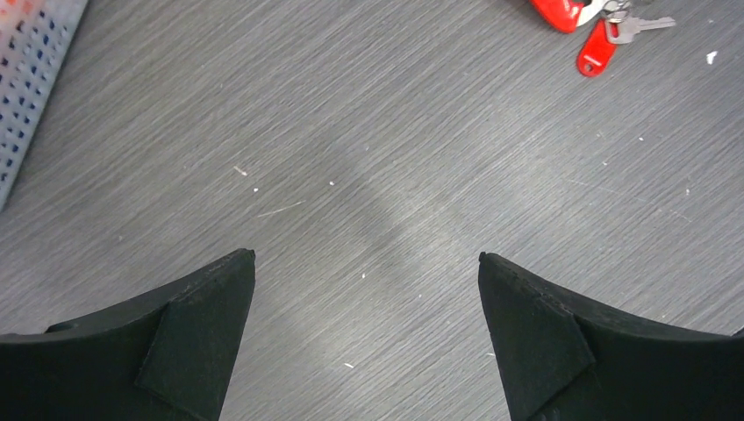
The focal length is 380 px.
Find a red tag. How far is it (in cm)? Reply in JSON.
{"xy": [597, 52], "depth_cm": 28.5}
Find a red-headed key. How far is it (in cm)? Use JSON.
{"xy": [564, 17], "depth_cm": 27.4}
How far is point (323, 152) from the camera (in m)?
0.280
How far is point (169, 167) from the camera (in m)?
0.276
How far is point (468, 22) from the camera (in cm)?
28.1
